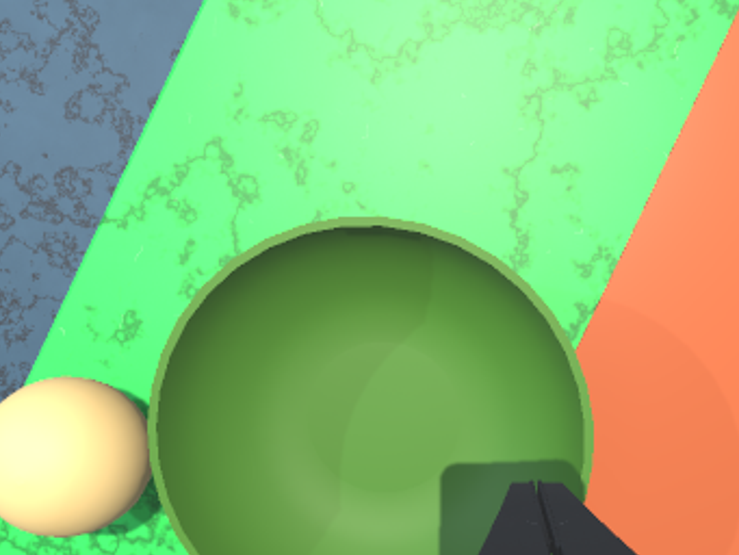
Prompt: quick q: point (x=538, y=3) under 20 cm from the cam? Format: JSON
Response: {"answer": false}

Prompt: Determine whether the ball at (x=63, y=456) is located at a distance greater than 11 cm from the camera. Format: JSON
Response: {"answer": true}

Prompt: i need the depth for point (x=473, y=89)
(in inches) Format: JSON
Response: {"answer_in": 10.8}

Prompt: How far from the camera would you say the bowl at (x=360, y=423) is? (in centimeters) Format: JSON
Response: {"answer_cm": 27.9}

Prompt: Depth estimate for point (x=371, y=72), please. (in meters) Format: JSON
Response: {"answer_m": 0.279}

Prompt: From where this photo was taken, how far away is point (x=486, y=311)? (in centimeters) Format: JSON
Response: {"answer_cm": 25.8}

